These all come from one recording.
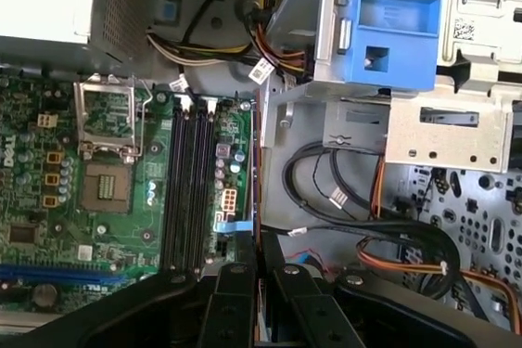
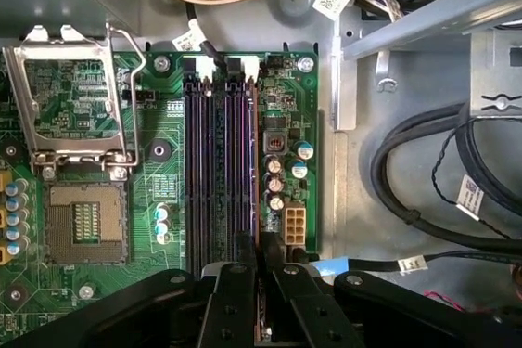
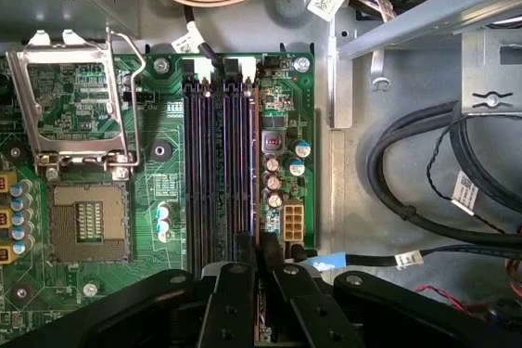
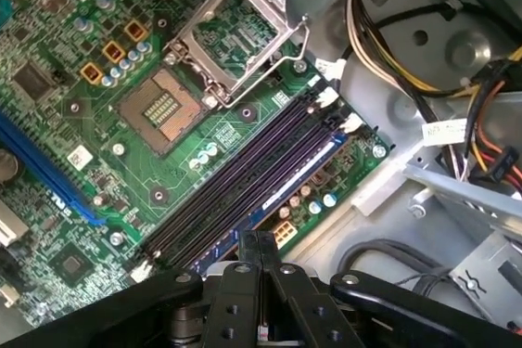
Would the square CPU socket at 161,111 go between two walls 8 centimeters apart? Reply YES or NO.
YES.
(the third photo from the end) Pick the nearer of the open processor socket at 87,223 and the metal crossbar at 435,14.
The metal crossbar, it seems.
